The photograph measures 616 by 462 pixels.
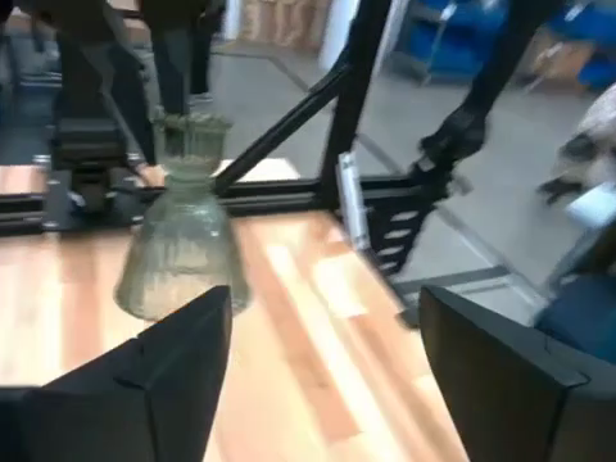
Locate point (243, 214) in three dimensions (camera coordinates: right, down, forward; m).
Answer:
(-0.113, -0.028, 0.715)

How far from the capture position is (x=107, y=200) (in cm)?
57.9

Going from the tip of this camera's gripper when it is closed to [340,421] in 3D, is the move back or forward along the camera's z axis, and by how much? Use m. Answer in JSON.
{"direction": "forward", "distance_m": 0.323}

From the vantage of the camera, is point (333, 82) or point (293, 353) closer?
point (293, 353)

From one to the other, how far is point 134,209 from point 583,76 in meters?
5.270

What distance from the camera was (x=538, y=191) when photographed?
9.686ft

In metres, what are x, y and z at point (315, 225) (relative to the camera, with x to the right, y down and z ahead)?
(0.011, -0.010, 0.748)

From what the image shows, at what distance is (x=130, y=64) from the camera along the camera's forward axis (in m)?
0.199

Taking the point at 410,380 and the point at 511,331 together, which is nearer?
the point at 511,331

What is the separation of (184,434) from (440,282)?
6.434 feet

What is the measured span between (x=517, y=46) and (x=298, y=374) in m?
0.580

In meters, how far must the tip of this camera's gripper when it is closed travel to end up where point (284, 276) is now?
0.513

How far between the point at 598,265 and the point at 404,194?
858mm

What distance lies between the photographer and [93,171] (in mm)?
541

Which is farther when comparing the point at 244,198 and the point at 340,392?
the point at 244,198

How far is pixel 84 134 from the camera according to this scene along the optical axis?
50.6 cm

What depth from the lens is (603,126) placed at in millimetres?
2607

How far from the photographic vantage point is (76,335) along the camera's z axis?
46.6cm

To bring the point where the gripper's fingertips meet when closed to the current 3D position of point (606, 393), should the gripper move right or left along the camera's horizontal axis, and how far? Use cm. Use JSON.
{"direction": "right", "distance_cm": 3.5}

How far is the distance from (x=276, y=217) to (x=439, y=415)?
417 mm

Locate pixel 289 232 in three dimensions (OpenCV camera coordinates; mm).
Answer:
(-33, 3, 715)

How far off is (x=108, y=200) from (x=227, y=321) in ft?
1.832

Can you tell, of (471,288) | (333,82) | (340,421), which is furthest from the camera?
(471,288)

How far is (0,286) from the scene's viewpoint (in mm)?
507

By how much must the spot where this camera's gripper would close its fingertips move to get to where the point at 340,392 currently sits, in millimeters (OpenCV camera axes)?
(30, 160, 354)

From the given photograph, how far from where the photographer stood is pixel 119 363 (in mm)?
64

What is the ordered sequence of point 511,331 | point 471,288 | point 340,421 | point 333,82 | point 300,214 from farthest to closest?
point 471,288, point 300,214, point 333,82, point 340,421, point 511,331
